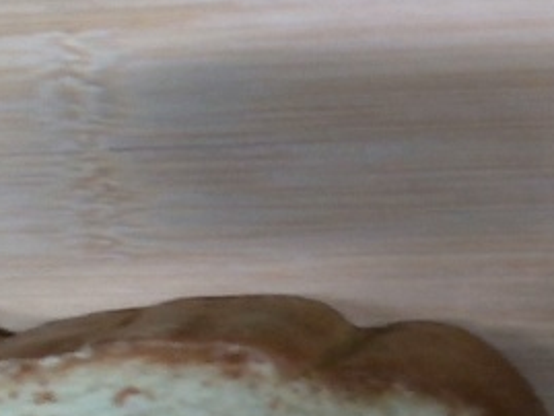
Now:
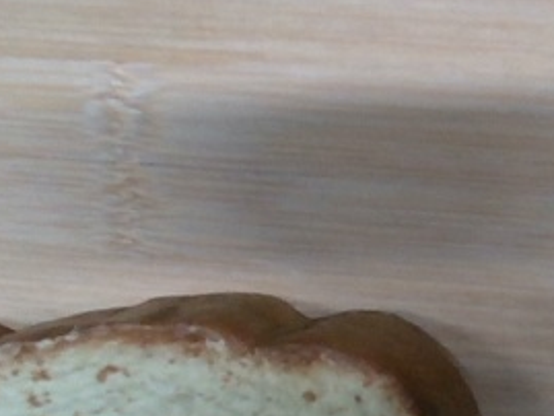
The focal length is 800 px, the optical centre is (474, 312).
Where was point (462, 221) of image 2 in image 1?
[490, 178]
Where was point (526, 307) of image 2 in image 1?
out of view
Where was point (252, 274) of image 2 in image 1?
[252, 266]
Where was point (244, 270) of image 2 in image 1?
[242, 262]
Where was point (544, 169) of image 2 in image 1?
out of view
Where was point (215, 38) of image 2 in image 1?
out of view
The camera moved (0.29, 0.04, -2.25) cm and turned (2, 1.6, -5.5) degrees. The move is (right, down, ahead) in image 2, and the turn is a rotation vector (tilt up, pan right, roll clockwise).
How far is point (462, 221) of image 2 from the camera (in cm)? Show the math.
In image 1: (490, 178)
Lens distortion: small
Corrected for the turn = (490, 178) rotated by (-2, -1.6, 5.5) degrees = (479, 208)
Shift in x = 479 - 462 = 17 px
Pixels from centre = 479 - 474 = 5 px
Depth = (focal length × move right - pixels from centre × move ahead) / shift = (800 × 0.29 - 5 × (-2.25)) / 17 = (232 - (-11.25)) / 17 = 243.25 / 17 = 14.3 cm
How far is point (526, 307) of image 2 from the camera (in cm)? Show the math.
In image 1: out of view, so can't triangulate
Depth by eye ≈ 15.2 cm
